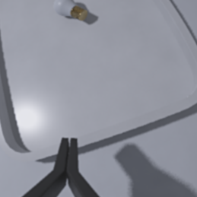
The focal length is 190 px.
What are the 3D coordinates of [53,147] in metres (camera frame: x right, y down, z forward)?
(-0.035, 0.038, 0.143)

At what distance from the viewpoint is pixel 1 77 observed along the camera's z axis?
0.182 metres

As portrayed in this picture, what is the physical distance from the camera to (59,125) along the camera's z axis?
162 millimetres

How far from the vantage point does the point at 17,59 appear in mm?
182

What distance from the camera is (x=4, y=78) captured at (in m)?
0.181

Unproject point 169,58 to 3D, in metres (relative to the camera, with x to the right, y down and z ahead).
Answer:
(0.062, -0.036, 0.157)

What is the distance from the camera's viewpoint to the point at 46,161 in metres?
0.161

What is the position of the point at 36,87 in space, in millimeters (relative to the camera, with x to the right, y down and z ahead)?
(-59, -11, 173)

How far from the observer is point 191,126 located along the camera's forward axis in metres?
0.147

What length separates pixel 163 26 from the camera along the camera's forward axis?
0.164m

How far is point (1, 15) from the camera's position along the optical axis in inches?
7.87

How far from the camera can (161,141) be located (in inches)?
5.86
